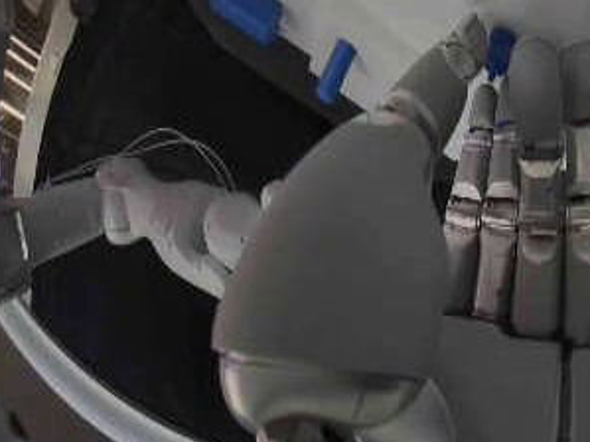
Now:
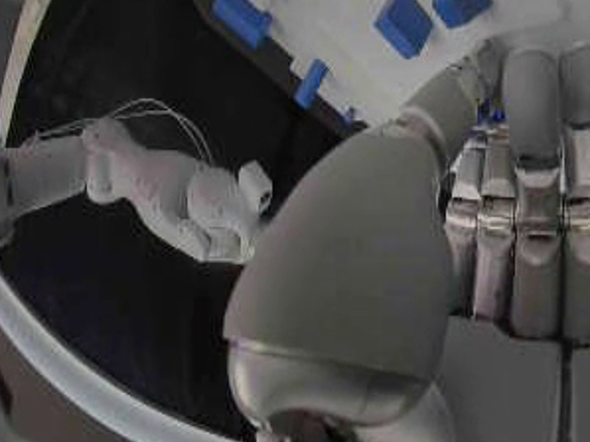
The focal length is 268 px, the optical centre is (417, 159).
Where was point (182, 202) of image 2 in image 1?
[200, 234]
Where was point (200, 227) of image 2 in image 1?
[220, 262]
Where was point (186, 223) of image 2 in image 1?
[205, 259]
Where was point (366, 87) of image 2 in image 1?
[403, 64]
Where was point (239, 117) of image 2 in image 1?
[262, 139]
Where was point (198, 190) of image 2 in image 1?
[215, 220]
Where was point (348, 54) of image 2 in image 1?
[378, 21]
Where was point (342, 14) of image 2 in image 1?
out of view
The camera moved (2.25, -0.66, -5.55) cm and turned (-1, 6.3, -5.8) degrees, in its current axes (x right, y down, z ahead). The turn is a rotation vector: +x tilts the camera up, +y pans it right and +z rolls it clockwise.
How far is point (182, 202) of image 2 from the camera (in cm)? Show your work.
In image 1: (200, 234)
Lens distortion: too large to triangulate
Depth by eye ≈ 30.1 cm
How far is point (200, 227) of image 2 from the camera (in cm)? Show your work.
In image 1: (220, 262)
Lens distortion: too large to triangulate
Depth by eye ≈ 30.6 cm
